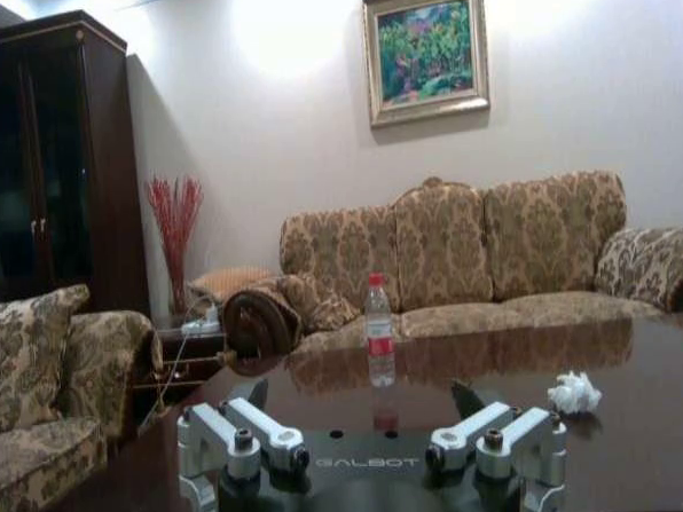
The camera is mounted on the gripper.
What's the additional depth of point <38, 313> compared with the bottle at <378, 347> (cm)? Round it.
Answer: 36
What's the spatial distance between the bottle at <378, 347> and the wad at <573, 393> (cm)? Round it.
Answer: 39
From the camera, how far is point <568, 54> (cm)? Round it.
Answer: 234
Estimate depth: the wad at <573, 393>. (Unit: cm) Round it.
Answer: 63
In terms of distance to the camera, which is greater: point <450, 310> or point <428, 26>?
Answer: point <428, 26>
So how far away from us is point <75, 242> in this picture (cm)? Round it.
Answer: 242
